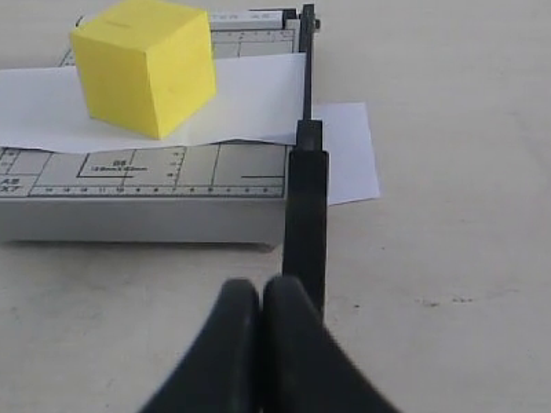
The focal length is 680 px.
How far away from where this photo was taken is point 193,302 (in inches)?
14.06

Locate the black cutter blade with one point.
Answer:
[305,193]

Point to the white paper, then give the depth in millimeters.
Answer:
[15, 116], 431 millimeters

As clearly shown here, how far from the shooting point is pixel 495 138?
0.449m

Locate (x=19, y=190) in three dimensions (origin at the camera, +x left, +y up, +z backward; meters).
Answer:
(0.141, 0.009, -0.374)

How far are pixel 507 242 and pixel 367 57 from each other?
224 millimetres

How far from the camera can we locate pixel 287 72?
1.500 feet

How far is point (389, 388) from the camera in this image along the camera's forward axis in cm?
31.3

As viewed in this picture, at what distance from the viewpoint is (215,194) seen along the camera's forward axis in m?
0.362

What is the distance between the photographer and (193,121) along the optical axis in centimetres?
41.6

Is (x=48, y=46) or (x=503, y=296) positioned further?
(x=48, y=46)

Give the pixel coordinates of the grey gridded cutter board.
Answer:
(127, 193)

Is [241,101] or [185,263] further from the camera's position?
[241,101]

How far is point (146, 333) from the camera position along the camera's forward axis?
1.124ft

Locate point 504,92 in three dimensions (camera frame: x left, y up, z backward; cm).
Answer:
(-16.6, 8.2, -49.1)

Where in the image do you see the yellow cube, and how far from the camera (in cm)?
[143, 65], 37.2 cm

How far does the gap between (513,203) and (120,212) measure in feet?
0.737

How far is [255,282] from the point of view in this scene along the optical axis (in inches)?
14.36

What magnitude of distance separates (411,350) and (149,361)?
0.123 meters

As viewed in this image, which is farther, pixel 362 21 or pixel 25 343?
pixel 362 21

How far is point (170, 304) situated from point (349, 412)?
0.942 feet
